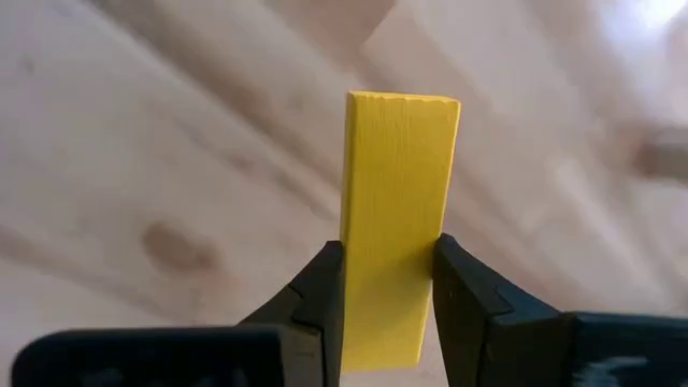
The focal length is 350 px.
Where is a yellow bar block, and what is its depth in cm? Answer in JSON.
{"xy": [400, 124], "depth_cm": 8.8}
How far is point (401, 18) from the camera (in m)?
0.156
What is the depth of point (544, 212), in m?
0.214
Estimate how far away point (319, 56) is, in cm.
15.0
